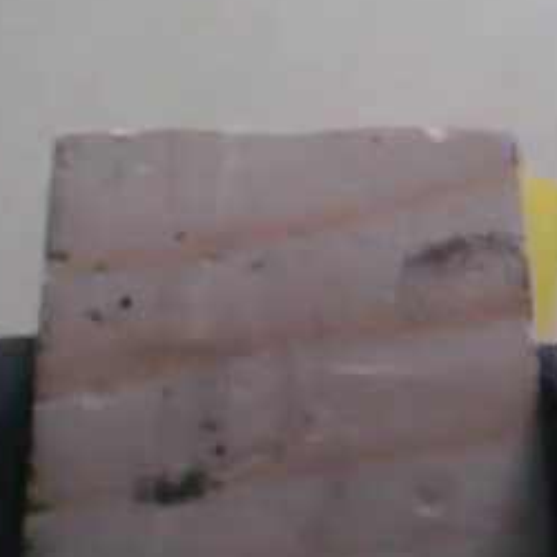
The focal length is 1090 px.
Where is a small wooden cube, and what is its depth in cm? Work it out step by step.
Location: (284, 377)
Opposite edges: (39, 384), (536, 380)
Span in pixels = √((536 − 39)² + (384 − 380)²) = 497 px
True span ≈ 4.7 cm
Distance = focal length × true span / span in pixels = 1090 × 4.7 / 497 = 10.3 cm
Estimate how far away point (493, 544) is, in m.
0.10
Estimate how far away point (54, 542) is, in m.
0.10
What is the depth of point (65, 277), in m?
0.11
